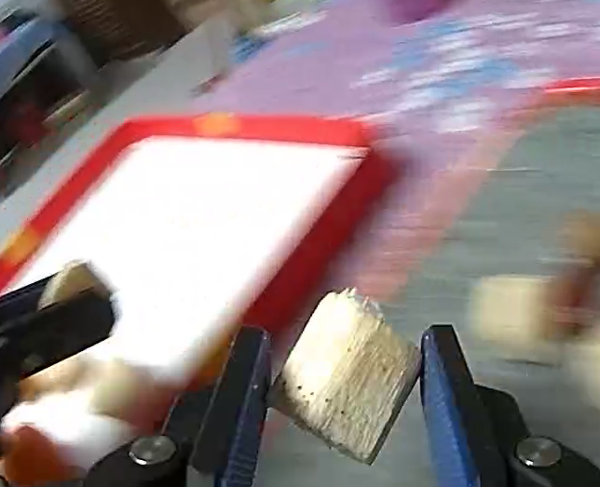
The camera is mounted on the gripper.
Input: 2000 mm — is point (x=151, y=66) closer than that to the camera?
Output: No.
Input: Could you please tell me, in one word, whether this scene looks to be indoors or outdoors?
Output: Indoors
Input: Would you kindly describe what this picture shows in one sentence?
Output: A gripper holds a rough, pale wooden-looking piece between its jaws, with a red-rimmed white tray, other pale pieces and a pinkish-purple patterned cloth blurred behind it.
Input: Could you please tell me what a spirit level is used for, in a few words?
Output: Checking whether a surface is level
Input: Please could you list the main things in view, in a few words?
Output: Gripper jaws, pale blocks, red-framed white tray, patterned cloth
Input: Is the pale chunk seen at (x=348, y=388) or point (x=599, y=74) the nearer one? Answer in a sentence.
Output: Pretty sure it's the pale chunk seen at (x=348, y=388).
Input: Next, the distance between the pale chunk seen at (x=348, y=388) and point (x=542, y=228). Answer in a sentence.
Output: That's roughly 133 mm.
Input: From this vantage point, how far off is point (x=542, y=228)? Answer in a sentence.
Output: Point (x=542, y=228) sits about 213 mm away.
